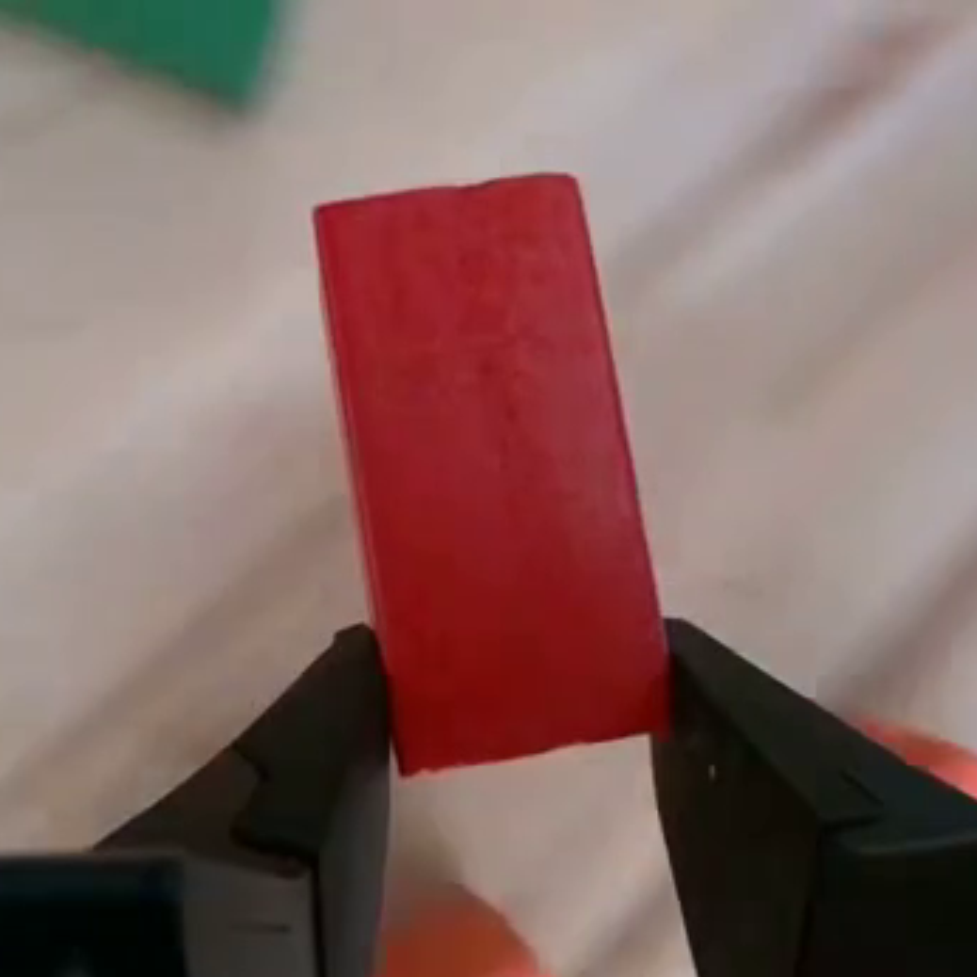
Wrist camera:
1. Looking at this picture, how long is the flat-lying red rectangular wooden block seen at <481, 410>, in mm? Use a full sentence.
The overall length of the flat-lying red rectangular wooden block seen at <481, 410> works out to 60 millimetres.
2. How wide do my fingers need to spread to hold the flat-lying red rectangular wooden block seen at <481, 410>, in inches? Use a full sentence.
The physical width of the flat-lying red rectangular wooden block seen at <481, 410> comes out to 1.2 inches.
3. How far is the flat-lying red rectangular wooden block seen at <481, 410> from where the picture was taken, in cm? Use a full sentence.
In camera coordinates, the flat-lying red rectangular wooden block seen at <481, 410> has a depth of 9.8 centimetres.
